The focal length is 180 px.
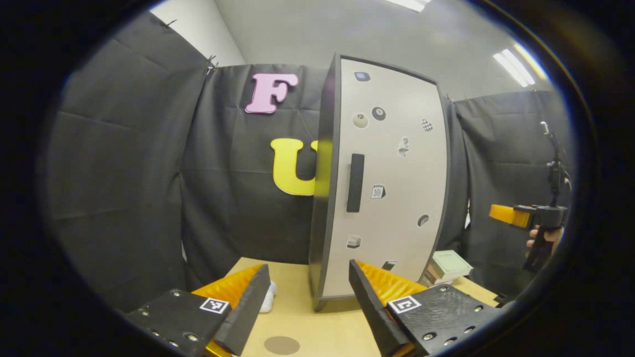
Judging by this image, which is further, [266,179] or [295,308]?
[266,179]

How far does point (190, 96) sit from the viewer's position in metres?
0.746

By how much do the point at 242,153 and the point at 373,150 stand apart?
0.655m

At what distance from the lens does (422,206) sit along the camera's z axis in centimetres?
43.0

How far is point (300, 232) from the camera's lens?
850 mm

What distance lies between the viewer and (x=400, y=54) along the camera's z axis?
5.009 ft

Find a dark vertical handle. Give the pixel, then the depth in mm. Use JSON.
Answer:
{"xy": [354, 182], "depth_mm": 401}

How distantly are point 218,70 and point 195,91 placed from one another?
21.3 centimetres

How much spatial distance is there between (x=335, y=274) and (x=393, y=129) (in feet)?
1.535

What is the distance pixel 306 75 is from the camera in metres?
0.859

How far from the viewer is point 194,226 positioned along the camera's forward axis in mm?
764

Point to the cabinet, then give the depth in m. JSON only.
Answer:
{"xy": [382, 184], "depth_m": 0.422}

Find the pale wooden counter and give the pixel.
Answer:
[315,328]

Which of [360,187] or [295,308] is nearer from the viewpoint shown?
[360,187]

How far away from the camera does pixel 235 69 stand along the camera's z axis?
80.1 cm

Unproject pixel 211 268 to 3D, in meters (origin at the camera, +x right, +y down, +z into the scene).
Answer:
(-0.621, 0.610, 0.787)

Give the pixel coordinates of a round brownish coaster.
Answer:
[281, 345]

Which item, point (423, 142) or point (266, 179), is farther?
point (266, 179)

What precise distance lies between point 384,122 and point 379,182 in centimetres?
17.8

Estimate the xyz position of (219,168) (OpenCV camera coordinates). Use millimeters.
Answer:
(-498, -57, 802)

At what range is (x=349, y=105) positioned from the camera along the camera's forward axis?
16.10 inches
